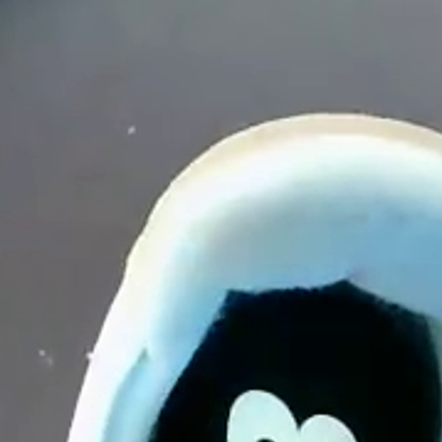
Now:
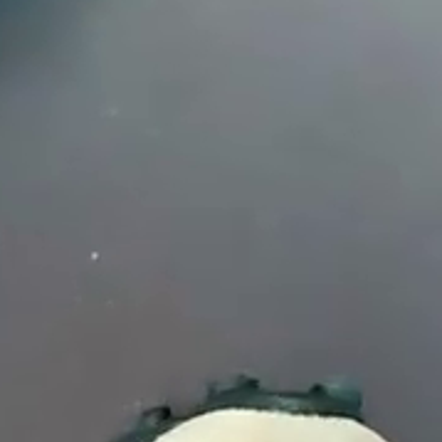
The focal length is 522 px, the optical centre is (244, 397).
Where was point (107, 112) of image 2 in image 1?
[134, 14]
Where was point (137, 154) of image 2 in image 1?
[165, 46]
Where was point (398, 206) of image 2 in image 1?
[417, 80]
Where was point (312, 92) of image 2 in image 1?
out of view
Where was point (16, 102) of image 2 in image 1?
[44, 15]
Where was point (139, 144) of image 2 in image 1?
[167, 38]
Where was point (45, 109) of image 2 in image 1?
[74, 18]
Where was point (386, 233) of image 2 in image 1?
[408, 102]
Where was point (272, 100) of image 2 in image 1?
out of view
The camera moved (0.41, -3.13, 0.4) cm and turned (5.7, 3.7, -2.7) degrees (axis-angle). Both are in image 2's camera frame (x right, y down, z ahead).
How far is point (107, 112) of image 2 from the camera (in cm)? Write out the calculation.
Match in image 1: (134, 14)
Lens distortion: too large to triangulate
Estimated depth ≈ 17.7 cm
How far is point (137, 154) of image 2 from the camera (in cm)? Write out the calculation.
Match in image 1: (165, 46)
Lens distortion: too large to triangulate
Estimated depth ≈ 17.5 cm
